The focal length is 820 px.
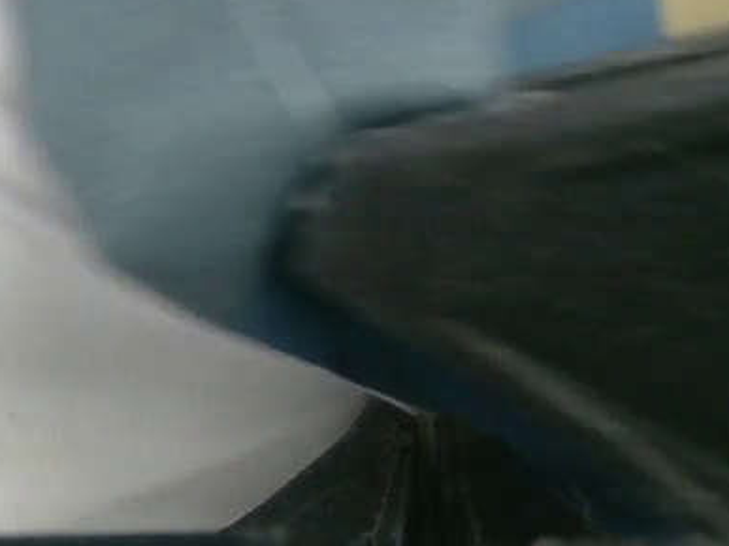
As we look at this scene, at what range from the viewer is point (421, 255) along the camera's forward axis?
0.062m

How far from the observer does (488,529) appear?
0.080m

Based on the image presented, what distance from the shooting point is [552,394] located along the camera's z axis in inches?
2.46

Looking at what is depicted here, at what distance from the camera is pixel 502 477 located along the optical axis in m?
0.094

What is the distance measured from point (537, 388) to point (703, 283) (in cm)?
1.5

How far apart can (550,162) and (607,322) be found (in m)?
0.013

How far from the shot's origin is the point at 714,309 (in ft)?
0.182

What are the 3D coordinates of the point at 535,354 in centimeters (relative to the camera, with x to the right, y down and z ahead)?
(1.3, 0.6, 6.2)

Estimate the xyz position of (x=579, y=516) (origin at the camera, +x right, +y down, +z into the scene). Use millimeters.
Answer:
(23, 26, 83)

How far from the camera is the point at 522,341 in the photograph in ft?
0.204

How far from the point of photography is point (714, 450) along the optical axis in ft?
0.198

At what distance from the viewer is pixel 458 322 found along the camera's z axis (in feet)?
0.208

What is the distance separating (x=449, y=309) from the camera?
63mm

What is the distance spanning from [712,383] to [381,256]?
0.027 m

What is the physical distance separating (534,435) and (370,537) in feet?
0.077

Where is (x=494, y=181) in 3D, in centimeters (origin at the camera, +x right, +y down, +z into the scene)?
(0.9, -0.6, 5.7)
